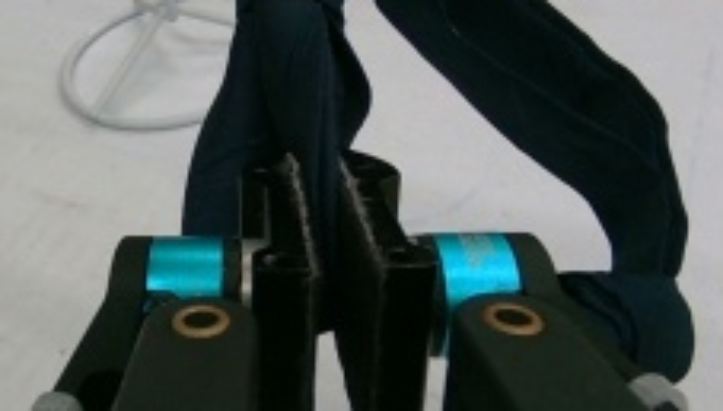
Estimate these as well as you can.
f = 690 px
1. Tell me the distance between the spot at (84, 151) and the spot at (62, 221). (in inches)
around 1.9 in
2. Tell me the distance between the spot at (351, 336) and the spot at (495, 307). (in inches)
around 0.9 in
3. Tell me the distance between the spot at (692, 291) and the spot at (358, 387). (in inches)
around 7.6 in
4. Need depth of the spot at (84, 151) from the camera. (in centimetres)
around 32.7 cm
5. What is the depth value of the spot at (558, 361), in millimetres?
around 69 mm
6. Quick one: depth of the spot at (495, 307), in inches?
around 3.0 in
